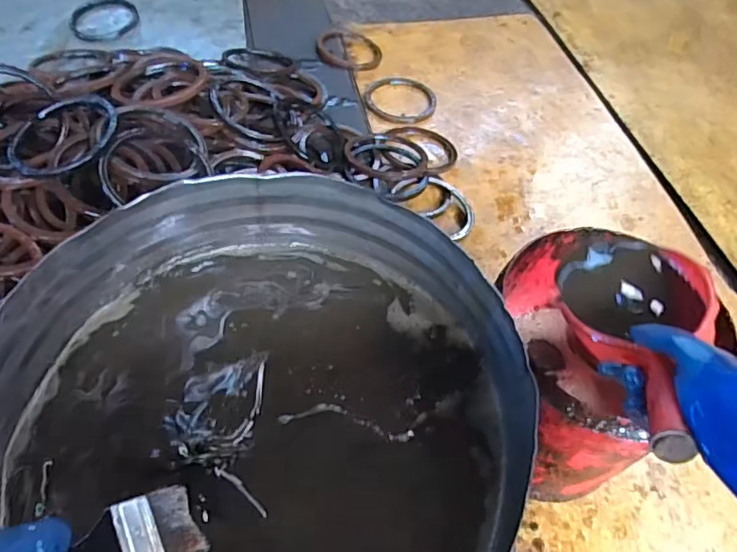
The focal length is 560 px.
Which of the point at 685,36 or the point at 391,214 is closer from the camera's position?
the point at 391,214

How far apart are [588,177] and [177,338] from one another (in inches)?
40.61

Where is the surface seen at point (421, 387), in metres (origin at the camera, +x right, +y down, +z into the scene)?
(0.066, 0.138, 0.684)

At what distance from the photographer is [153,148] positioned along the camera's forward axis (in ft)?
3.452

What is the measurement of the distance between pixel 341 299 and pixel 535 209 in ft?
2.225

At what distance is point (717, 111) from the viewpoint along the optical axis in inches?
58.34

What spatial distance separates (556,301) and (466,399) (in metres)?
0.162

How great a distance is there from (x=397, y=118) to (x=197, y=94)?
518 millimetres

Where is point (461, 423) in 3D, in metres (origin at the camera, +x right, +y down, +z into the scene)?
(0.110, 0.175, 0.662)

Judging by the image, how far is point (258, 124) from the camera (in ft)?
4.507

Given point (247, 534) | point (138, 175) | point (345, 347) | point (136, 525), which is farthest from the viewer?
point (138, 175)

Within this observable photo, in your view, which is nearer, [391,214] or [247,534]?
[247,534]

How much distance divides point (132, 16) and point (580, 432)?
175.9 cm

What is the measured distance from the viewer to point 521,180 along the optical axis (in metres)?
1.315

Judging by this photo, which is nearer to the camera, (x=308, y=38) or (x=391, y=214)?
(x=391, y=214)

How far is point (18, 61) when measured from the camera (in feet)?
5.227

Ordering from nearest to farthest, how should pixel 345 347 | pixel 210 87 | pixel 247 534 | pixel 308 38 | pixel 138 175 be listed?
pixel 247 534
pixel 345 347
pixel 138 175
pixel 210 87
pixel 308 38

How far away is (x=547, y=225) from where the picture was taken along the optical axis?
1.232 m

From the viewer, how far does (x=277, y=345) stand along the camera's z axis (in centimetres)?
71.4

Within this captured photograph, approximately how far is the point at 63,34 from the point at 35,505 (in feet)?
5.154

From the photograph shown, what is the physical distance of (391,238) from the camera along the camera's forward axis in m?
0.743

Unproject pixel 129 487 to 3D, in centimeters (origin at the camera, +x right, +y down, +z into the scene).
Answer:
(-25.5, 22.5, 59.4)

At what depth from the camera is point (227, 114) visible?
119.2 centimetres
